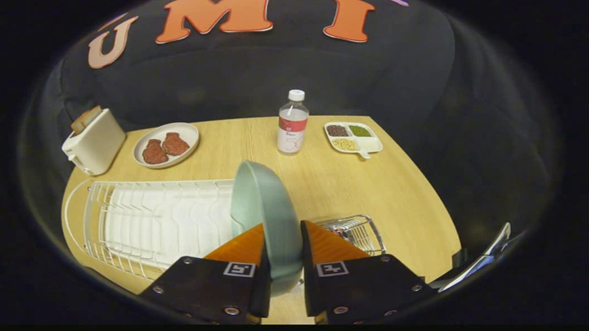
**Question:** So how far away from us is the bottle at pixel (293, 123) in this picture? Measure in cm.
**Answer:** 37.5 cm

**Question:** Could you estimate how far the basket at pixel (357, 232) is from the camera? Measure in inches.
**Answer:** 11.8 in

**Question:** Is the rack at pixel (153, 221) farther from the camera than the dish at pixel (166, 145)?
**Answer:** No

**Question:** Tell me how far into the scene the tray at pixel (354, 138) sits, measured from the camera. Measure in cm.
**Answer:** 51.5 cm

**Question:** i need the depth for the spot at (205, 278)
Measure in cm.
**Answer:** 5.9 cm

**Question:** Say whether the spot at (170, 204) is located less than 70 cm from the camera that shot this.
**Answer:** Yes

